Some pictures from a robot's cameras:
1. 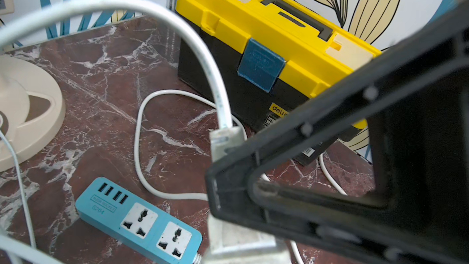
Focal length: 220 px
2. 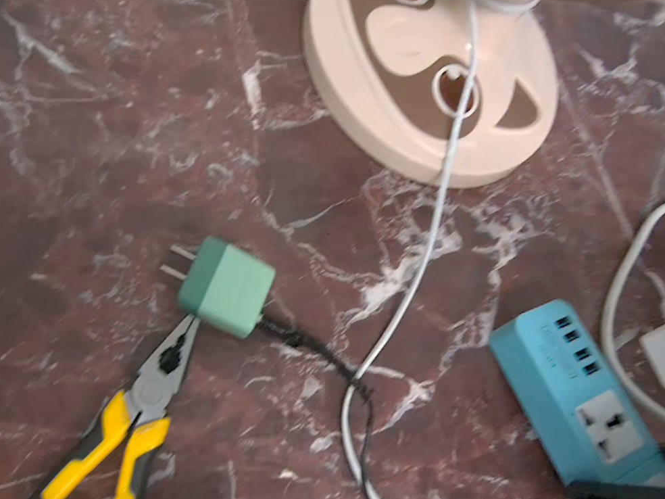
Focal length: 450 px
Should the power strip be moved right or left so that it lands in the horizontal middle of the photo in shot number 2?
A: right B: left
B
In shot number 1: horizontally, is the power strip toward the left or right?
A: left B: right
A
